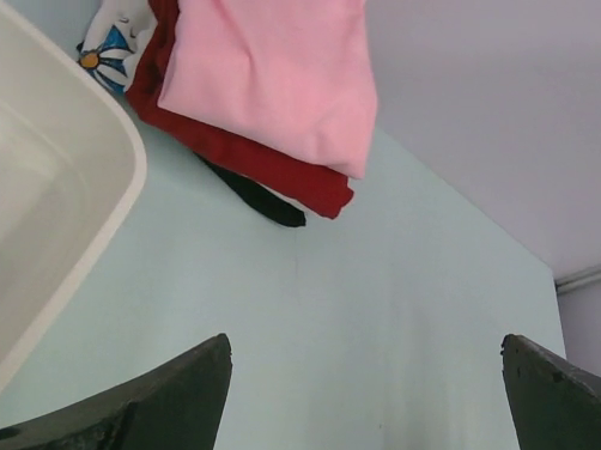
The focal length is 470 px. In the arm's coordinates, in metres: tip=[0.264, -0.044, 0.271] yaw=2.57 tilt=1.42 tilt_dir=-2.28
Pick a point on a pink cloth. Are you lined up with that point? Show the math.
Pink cloth: at (275, 72)
Where the gripper would land if lowered straight down: (106, 446)
Gap right in the picture ≈ 0.014 m
Gap up in the picture ≈ 0.255 m
Picture right, in the arm's axes = (cos(yaw), sin(yaw)) = (cos(2.57), sin(2.57)) = (-0.841, 0.541)
Picture up, in the arm's axes = (-sin(yaw), cos(yaw)) = (-0.541, -0.841)
Move = gap right * picture right + gap up * picture up = 0.014 * (-0.841, 0.541) + 0.255 * (-0.541, -0.841) = (-0.150, -0.207) m
Target = tip + move = (0.264, -0.044) + (-0.150, -0.207) = (0.114, -0.251) m
Distance to move = sqrt((-0.150)^2 + (-0.207)^2) = 0.256 m
Lined up (within 0.02 m)? 0.256 >= 0.02, so no
